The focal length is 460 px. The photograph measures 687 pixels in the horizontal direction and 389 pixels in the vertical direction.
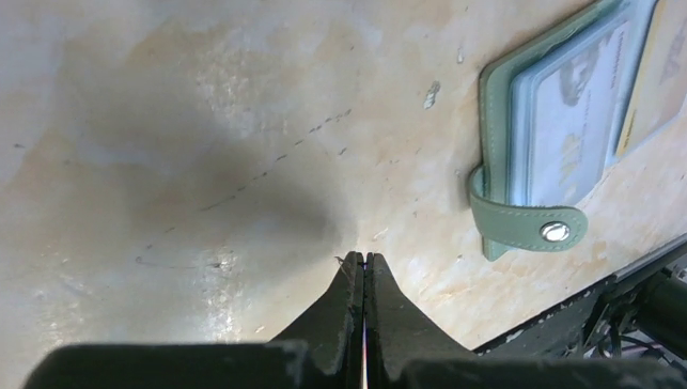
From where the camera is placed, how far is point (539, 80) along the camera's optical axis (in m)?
0.158

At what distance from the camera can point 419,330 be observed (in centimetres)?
8.9

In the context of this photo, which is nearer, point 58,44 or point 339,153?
point 58,44

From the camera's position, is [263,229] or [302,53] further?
[263,229]

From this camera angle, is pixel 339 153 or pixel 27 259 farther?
pixel 339 153

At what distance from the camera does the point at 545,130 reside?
176 mm

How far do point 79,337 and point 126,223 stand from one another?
0.034 meters

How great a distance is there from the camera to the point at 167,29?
9.4 cm

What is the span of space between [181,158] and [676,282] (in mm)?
470

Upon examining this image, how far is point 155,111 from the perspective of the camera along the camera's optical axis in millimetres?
101

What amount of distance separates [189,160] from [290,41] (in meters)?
0.037

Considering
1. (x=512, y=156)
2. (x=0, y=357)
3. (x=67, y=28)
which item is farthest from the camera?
(x=512, y=156)

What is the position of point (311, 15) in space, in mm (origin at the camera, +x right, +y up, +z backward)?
(-7, 42, -110)

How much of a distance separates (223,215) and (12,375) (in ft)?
0.203

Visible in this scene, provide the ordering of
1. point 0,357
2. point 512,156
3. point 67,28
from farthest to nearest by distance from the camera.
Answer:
point 512,156 → point 0,357 → point 67,28

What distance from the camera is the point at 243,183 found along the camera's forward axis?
122 millimetres

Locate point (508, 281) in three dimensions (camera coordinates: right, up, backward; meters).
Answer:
(0.092, -0.049, -0.253)

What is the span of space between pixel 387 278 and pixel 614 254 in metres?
0.305

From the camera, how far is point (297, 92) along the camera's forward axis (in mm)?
118

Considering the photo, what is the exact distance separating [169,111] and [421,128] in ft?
0.261

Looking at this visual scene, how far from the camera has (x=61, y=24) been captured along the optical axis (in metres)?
0.084

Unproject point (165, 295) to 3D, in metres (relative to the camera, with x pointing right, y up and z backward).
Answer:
(-0.048, -0.027, -0.126)

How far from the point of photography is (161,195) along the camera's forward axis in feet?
0.364
